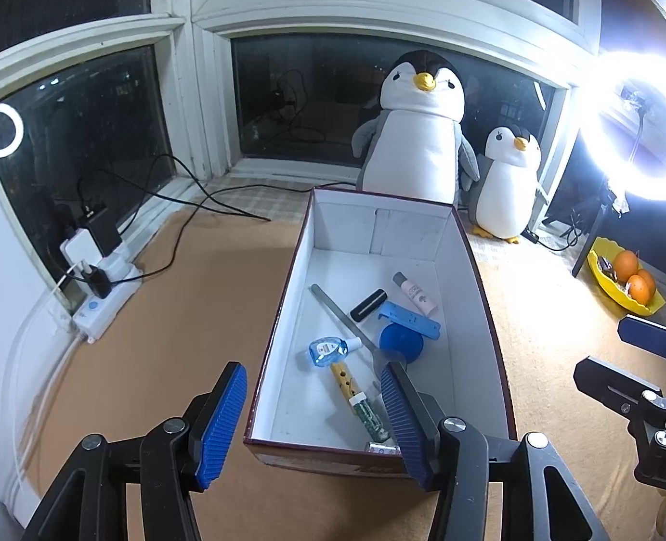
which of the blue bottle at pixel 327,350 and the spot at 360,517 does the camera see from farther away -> The blue bottle at pixel 327,350
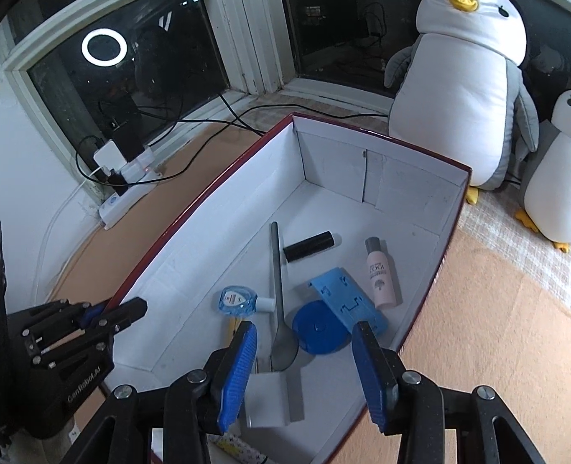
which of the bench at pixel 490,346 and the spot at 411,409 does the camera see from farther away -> The bench at pixel 490,346
